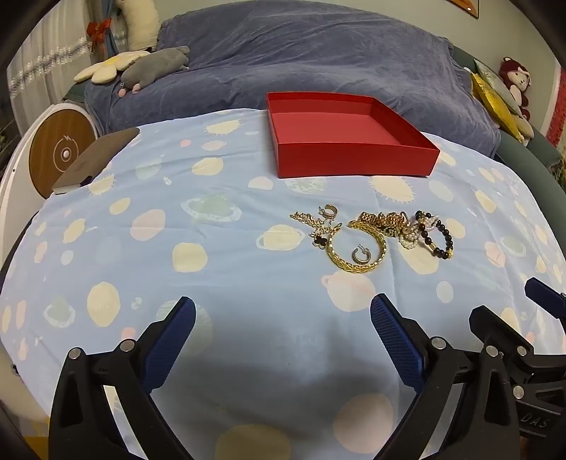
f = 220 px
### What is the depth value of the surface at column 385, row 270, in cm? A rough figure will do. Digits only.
19

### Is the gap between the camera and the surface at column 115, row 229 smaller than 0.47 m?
Yes.

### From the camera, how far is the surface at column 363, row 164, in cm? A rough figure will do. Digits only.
26

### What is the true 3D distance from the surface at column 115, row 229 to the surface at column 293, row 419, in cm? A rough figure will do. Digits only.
27

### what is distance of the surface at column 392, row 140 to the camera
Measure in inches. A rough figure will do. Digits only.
14

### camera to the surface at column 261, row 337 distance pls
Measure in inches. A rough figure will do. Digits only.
6

